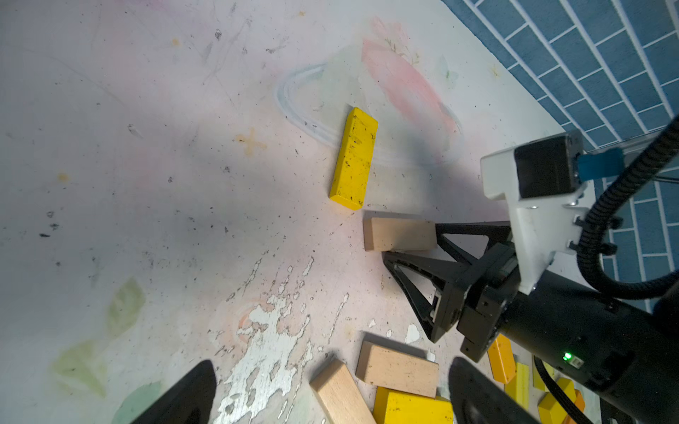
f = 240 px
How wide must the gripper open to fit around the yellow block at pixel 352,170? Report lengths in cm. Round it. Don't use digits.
Three centimetres

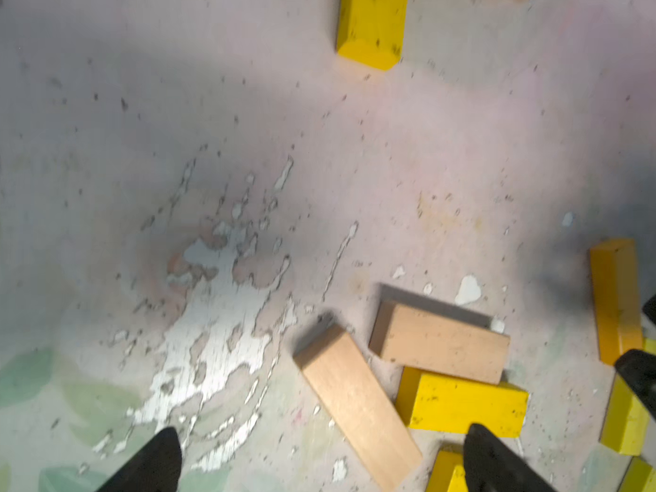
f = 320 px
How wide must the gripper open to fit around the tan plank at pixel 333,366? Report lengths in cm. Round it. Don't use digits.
Three centimetres

